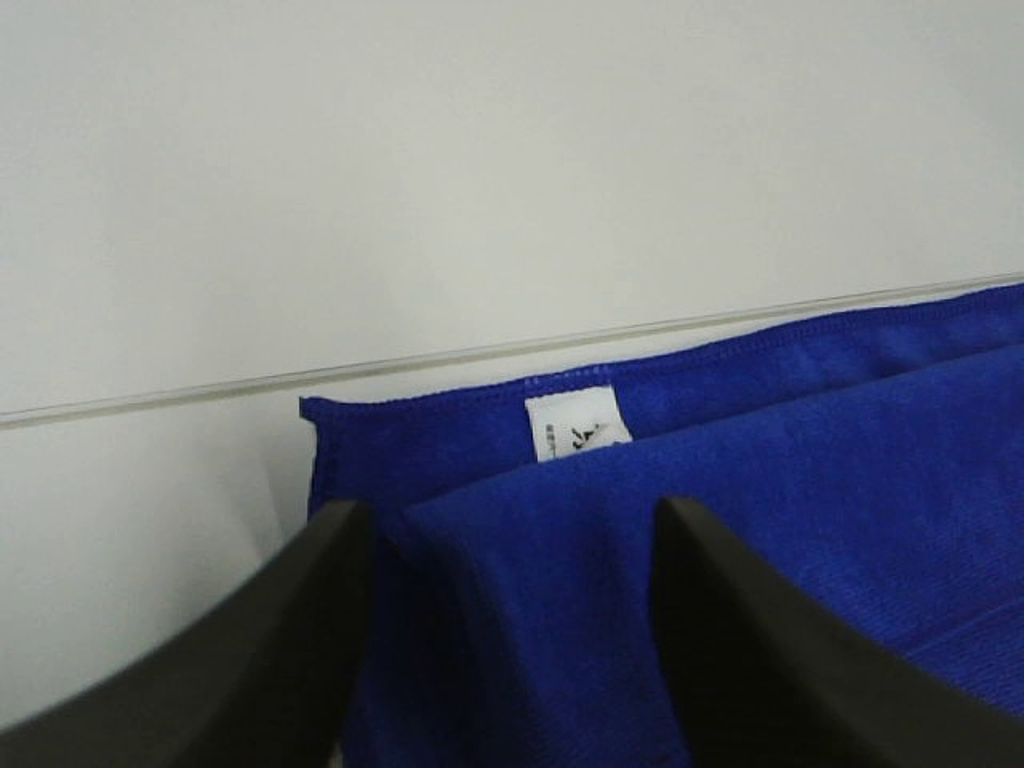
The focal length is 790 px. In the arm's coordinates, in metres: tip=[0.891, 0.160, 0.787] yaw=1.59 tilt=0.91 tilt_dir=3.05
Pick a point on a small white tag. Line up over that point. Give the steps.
Small white tag: at (572, 428)
Spot straight below the gripper: (457, 637)
Error right in the image: about 0.028 m
Error up in the image: about 0.051 m
Image right, in the arm's axes = (cos(yaw), sin(yaw)) = (cos(1.59), sin(1.59)) = (-0.019, 1.000)
Image up, in the arm's axes = (-sin(yaw), cos(yaw)) = (-1.000, -0.019)
Move = error right * image right + error up * image up = 0.028 * (-0.019, 1.000) + 0.051 * (-1.000, -0.019) = (-0.052, 0.027) m
Target = tip + move = (0.891, 0.160) + (-0.052, 0.027) = (0.839, 0.187) m
Distance to move = sqrt((-0.052)^2 + 0.027^2) = 0.059 m
Lined up to begin with (within 0.02 m)? 0.059 >= 0.02, so no
